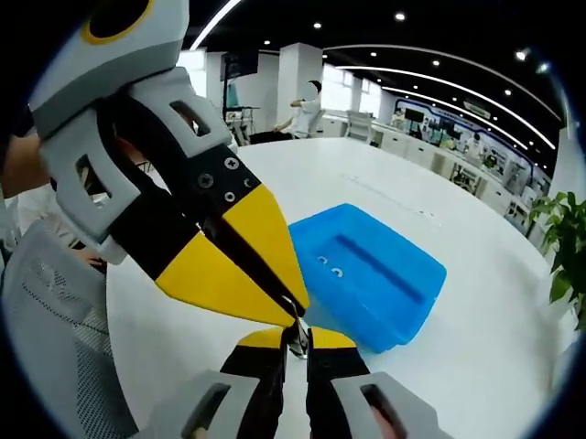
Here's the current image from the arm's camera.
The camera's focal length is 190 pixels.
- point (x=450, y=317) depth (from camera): 0.17 meters
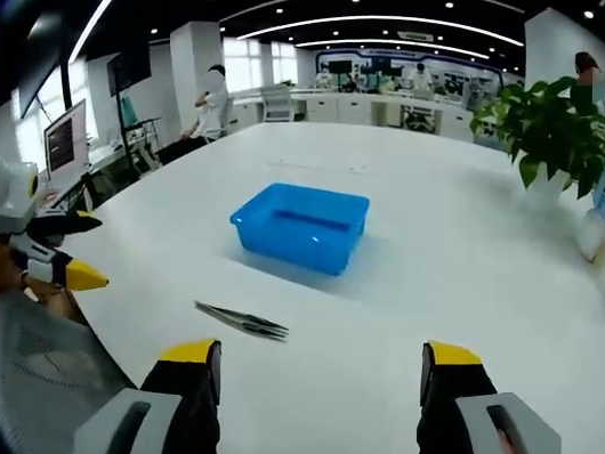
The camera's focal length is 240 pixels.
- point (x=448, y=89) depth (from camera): 3.74 meters
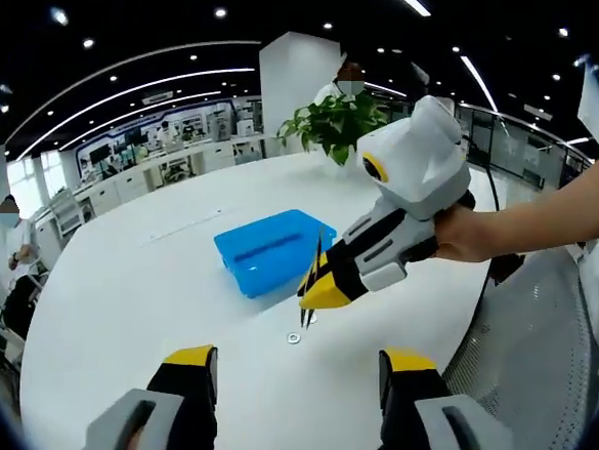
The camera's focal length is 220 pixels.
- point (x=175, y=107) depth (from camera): 3.71 meters
